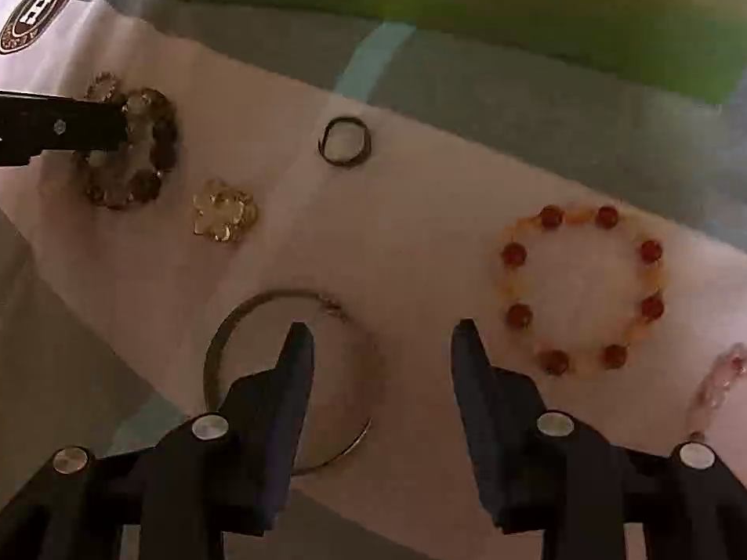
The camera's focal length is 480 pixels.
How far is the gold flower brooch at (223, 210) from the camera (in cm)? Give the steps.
Actual span ≈ 2.1 cm
Edges: (213, 241), (233, 185)
Span in pixels = √((233 − 213)² + (241 − 185)²) = 59 px
Distance = focal length × actual span ÷ span in pixels = 480 × 2.1 ÷ 59 = 17.1 cm
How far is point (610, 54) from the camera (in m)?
0.165
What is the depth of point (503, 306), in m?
0.147
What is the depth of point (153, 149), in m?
0.189
